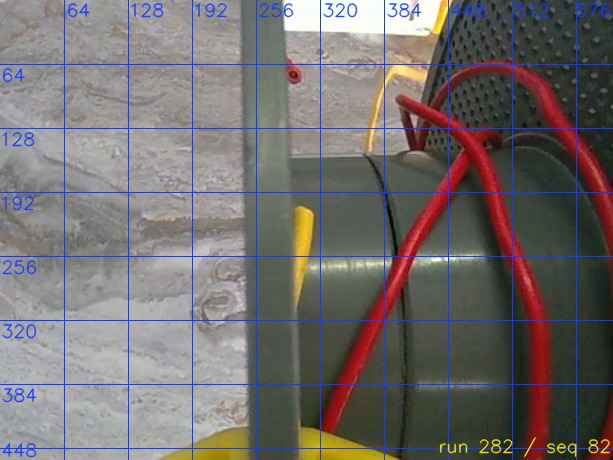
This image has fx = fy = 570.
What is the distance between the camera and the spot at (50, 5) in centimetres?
35.1 centimeters.
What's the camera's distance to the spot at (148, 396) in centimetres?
31.8 centimeters.
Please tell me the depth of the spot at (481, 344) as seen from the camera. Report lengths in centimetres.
11.2 centimeters.
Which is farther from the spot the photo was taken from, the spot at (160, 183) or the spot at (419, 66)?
The spot at (419, 66).
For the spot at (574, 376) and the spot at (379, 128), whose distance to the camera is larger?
The spot at (379, 128).
